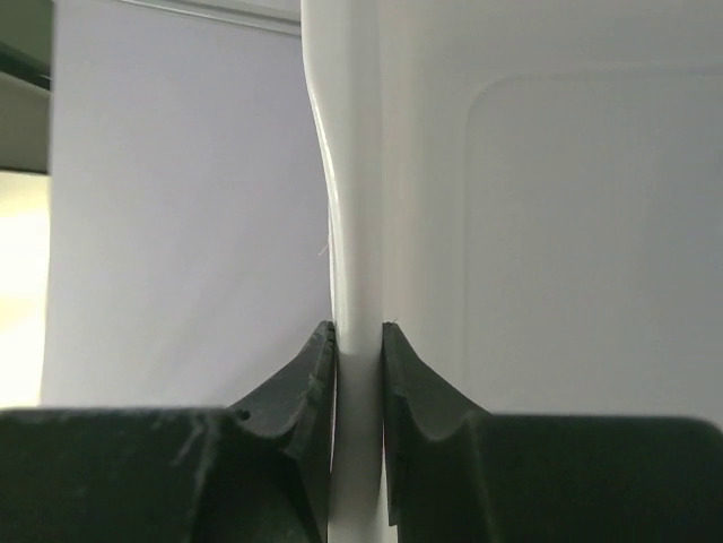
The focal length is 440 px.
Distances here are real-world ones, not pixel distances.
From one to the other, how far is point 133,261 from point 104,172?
5.45 inches

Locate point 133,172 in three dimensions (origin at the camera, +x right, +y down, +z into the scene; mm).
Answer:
(-341, -152, 649)

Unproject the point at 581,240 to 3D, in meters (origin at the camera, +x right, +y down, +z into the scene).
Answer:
(0.116, -0.018, 0.233)

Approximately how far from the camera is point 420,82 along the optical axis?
0.233 meters

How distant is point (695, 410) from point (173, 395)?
65.3cm

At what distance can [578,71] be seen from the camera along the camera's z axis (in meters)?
0.222

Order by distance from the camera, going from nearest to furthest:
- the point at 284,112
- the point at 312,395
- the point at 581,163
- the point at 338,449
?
the point at 312,395 < the point at 338,449 < the point at 581,163 < the point at 284,112

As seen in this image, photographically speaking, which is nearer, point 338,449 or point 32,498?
point 32,498

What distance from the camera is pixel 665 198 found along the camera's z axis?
0.224 meters

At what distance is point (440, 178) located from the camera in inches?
9.43

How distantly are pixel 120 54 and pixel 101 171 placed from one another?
0.172 m

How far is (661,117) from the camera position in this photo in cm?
21.9

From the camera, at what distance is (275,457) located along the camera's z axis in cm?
4.9

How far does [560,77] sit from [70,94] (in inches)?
27.32

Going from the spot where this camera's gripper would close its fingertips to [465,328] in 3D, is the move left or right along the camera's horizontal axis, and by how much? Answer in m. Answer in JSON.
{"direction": "right", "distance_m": 0.060}

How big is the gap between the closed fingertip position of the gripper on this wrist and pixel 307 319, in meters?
0.542

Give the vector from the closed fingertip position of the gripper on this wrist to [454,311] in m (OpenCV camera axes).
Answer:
(0.053, 0.003, 0.098)

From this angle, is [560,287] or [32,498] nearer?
[32,498]

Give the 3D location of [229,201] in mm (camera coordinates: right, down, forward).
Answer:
(-201, -109, 661)

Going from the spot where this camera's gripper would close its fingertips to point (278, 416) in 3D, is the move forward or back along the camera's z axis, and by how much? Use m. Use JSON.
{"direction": "back", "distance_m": 0.079}

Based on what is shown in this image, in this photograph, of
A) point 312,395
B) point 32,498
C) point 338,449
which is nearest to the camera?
point 32,498

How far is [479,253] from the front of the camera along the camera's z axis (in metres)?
0.242

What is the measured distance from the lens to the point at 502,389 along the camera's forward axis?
252mm

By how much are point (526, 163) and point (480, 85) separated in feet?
0.156

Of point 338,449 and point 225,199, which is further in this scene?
point 225,199

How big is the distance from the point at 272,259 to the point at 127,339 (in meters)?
0.253

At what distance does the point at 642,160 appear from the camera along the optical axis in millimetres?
223
